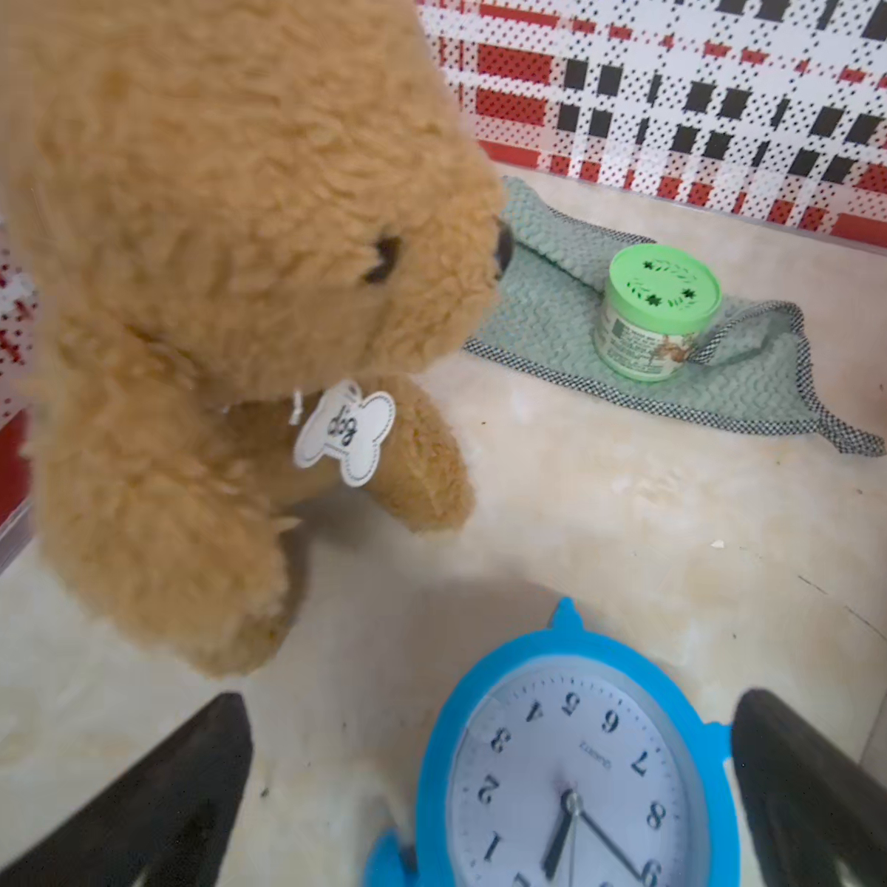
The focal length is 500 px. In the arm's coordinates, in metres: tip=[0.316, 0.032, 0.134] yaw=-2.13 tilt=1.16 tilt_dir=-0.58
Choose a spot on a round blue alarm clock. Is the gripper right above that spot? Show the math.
Round blue alarm clock: pixel (573, 776)
Spot straight below the gripper: (473, 792)
Error right in the picture ≈ 0.037 m
Error up in the picture ≈ 0.005 m
Picture right, in the arm's axes = (cos(yaw), sin(yaw)) = (cos(-2.13), sin(-2.13)) = (-0.531, -0.848)
Picture up, in the arm's axes = (-sin(yaw), cos(yaw)) = (0.848, -0.531)
Move = error right * picture right + error up * picture up = 0.037 * (-0.531, -0.848) + 0.005 * (0.848, -0.531) = (-0.015, -0.034) m
New position = tip + move = (0.316, 0.032) + (-0.015, -0.034) = (0.301, -0.002) m
Length of the move = sqrt((-0.015)^2 + (-0.034)^2) = 0.037 m
Lined up (within 0.02 m)? 0.037 >= 0.02, so no
